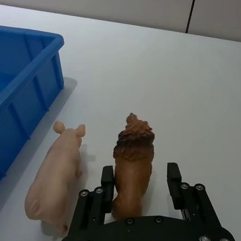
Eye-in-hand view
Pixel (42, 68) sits 0.243m from the camera.
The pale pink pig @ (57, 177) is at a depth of 0.161m.
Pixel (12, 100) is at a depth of 0.198m.
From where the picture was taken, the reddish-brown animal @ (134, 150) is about 0.158m away.
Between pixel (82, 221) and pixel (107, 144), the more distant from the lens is pixel (107, 144).
